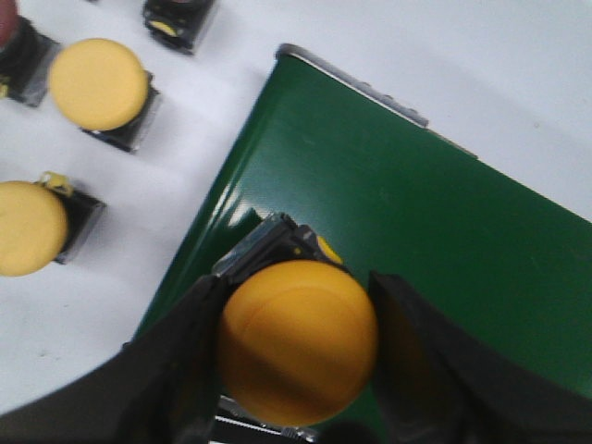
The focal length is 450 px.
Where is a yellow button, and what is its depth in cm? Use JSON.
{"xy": [97, 78], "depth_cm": 18.8}
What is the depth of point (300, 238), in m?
0.13
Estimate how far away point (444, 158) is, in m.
0.22
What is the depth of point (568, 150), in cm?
31.8
